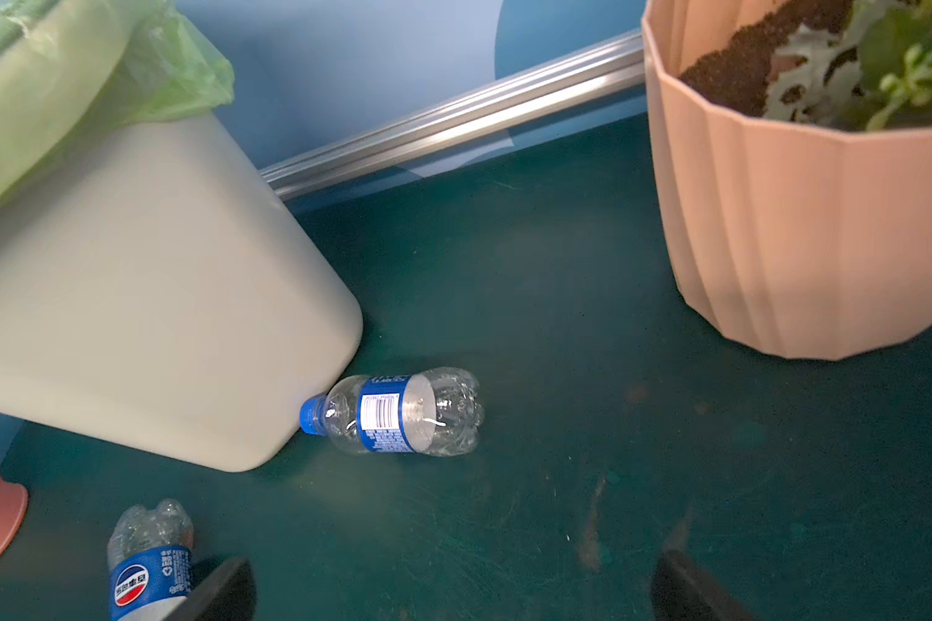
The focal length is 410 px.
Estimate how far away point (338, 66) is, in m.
0.42
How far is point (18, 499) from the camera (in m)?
0.50
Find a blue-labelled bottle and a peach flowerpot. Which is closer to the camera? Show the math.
Blue-labelled bottle: pixel (420, 412), depth ≈ 29.8 cm
Peach flowerpot: pixel (836, 237), depth ≈ 16.8 cm
Compare the depths: 16.8 < 29.8
Closer: peach flowerpot
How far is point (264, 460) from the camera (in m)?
0.38
